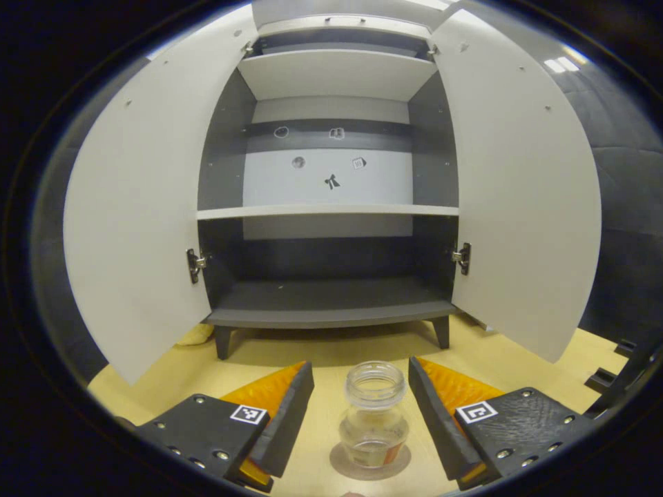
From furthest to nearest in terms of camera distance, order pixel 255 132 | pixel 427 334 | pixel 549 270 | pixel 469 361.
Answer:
pixel 255 132, pixel 427 334, pixel 469 361, pixel 549 270

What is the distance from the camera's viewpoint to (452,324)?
497mm

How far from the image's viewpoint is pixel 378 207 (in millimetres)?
324

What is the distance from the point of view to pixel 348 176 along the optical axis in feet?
1.98

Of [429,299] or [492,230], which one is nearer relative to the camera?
[492,230]

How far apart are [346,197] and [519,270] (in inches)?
19.52

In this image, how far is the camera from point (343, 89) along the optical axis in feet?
1.69

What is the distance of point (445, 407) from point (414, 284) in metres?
0.47

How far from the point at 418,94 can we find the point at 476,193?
1.505ft

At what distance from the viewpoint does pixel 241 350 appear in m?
0.43

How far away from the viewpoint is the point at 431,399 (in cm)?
7.9

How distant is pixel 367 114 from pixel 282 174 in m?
0.34

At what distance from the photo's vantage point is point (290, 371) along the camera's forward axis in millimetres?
128

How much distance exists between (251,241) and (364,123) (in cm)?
51.6

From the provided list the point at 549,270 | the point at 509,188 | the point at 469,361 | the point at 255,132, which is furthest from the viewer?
the point at 255,132

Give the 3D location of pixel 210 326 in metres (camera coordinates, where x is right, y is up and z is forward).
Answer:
(-0.308, -0.215, 0.458)

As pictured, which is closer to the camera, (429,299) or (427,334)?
(429,299)

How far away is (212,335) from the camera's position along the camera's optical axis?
1.552 ft

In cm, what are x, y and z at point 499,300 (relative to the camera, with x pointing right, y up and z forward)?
(23.6, -8.5, 23.9)

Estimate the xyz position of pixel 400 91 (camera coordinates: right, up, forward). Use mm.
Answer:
(189, 558, 494)

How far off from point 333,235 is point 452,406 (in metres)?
0.54

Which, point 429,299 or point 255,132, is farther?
point 255,132

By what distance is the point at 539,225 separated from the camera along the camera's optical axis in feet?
0.55
